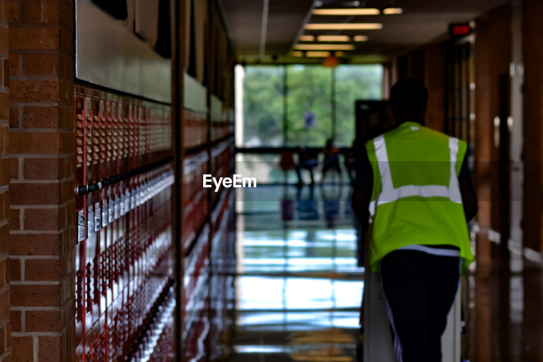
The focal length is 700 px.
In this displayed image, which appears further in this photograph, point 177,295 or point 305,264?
point 305,264

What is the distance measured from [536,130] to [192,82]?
4.40 m

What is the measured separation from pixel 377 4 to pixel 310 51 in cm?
690

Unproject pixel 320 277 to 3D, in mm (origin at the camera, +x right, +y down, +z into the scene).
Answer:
(431, 852, 6184)

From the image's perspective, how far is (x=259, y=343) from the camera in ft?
13.8

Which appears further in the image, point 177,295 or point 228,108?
point 228,108

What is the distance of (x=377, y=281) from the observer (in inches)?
111

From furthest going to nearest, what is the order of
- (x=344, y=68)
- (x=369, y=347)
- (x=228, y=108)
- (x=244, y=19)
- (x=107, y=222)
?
(x=344, y=68)
(x=228, y=108)
(x=244, y=19)
(x=369, y=347)
(x=107, y=222)

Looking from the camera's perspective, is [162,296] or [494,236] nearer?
[162,296]

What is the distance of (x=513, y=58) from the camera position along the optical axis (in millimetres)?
8859

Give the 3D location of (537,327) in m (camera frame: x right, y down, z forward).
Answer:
(1.70, 0.94, 4.50)

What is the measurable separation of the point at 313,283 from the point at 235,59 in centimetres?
1290

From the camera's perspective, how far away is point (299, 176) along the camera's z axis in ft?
53.7

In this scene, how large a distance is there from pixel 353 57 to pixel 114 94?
15.4 meters

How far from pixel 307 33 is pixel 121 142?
10.8 meters

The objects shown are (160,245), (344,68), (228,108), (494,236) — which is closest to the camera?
(160,245)

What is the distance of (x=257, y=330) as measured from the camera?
449 cm

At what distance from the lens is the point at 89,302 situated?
2186 mm

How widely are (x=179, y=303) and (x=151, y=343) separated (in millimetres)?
996

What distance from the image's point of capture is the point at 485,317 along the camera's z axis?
4.74m

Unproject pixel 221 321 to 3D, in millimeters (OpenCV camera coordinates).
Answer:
(-334, 941, 4707)

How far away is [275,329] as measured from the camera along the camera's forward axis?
450 centimetres

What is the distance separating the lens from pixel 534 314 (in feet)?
15.8
